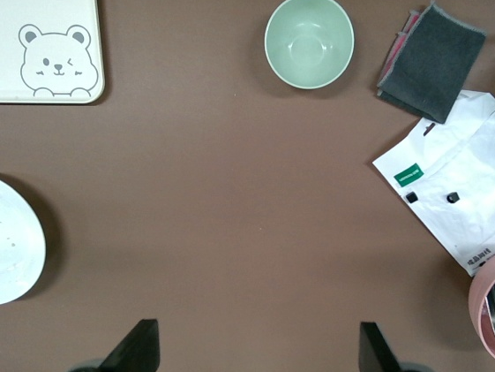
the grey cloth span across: 4.1 inches
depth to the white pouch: 21.0 inches
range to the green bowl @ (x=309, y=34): 19.2 inches
